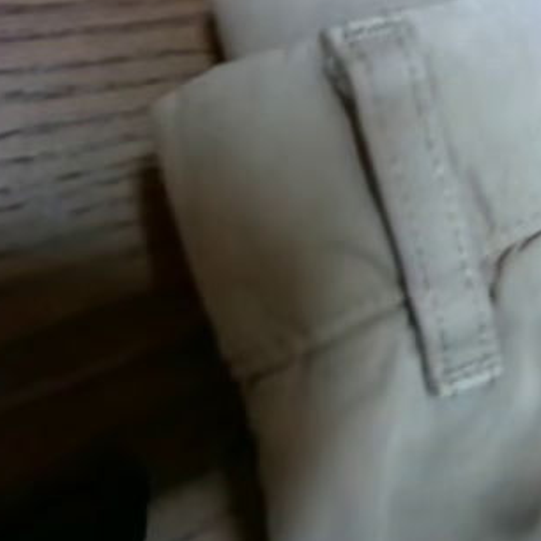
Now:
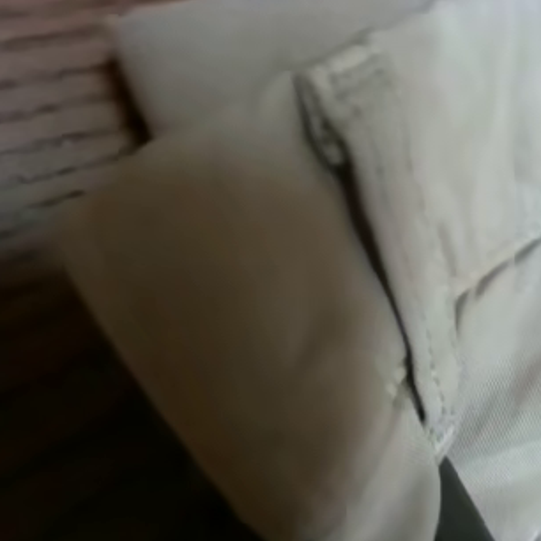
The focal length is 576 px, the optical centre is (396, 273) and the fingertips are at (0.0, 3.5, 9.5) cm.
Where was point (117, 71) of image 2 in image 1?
[214, 34]
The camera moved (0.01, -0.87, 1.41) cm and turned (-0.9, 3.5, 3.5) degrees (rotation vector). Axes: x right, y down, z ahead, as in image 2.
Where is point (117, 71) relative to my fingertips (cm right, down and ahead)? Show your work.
Same point in image 1: (214, 34)
Lens distortion: small
Corrected for the turn = (214, 34) rotated by (0.9, -3.5, -3.5) degrees = (158, 31)
Shift in x = 158 - 117 = 41 px
Pixels from centre = 158 - 396 = -238 px
Depth = (focal length * move right - pixels from centre * move ahead) / shift = (576 * 0.01 - (-238) * 1.41) / 41 = (5.76 - (-335.58)) / 41 = 341.34 / 41 = 8.3 cm
Right of the camera = (x - centre x) * depth / focal length = (117 - 396) * 8.3 / 576 = -4.0 cm
Down from the camera = (y - centre y) * depth / focal length = (71 - 273) * 8.3 / 576 = -2.9 cm
From the fingertips = (right, down, depth) - fingertips = (-4.0, -2.9, 8.3) - (0.0, 3.5, 9.5) = (-4.0, -6.4, -1.2) cm
Between the fingers? no
